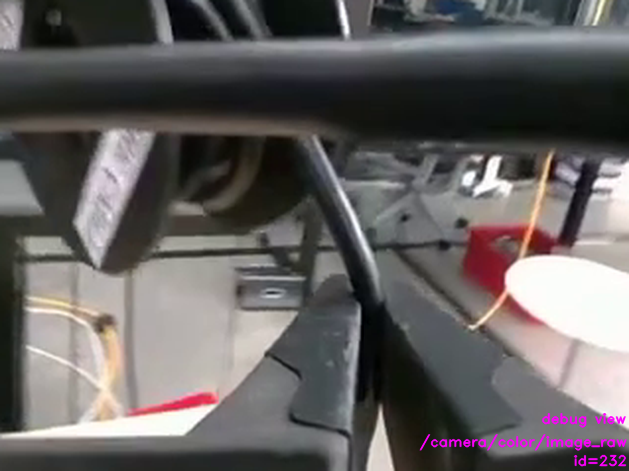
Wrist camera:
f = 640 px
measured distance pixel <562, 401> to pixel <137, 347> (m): 2.28
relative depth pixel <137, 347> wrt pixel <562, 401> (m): 2.16
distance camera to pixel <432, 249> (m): 3.38
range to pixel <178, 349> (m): 2.25
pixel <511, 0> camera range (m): 3.77
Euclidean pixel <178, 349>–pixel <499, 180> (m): 2.53
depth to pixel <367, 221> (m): 3.50
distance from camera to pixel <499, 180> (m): 4.02
